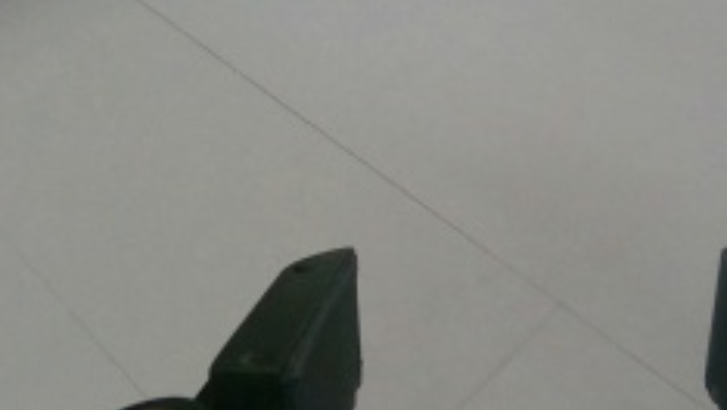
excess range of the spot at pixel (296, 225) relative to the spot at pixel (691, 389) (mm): 51
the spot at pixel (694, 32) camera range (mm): 246
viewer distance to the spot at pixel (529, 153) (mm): 216
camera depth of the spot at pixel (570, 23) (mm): 256
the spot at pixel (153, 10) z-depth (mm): 286
